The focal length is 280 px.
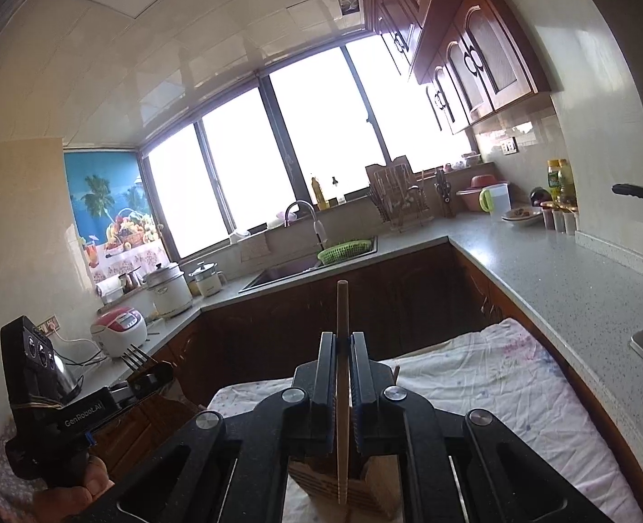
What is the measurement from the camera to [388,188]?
57.73 inches

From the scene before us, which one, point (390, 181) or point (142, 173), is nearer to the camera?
point (390, 181)

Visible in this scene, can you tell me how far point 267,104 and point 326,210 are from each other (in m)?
0.886

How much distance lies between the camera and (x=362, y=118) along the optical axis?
1662 mm

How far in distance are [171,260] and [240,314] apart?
114.0 centimetres

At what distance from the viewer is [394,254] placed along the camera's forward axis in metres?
1.183

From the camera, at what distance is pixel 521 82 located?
1.615 ft

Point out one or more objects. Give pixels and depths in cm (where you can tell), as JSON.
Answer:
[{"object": "slatted wooden utensil holder", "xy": [365, 491], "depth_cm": 20.4}, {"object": "single pale wooden chopstick", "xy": [342, 373]}]

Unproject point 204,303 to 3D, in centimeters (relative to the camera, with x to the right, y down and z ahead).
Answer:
(-68.2, 23.8, 151.9)

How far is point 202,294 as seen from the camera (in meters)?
1.661

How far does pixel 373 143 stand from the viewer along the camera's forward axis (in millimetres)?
1692

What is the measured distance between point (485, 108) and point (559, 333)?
846 mm

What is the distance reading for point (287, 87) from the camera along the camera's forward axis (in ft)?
5.501

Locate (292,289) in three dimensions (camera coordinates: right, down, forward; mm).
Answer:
(-137, 129, 1314)

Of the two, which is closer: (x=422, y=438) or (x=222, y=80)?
(x=422, y=438)

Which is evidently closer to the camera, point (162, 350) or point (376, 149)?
point (162, 350)

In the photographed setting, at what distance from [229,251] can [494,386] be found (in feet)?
5.988

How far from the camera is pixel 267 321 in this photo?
1391mm
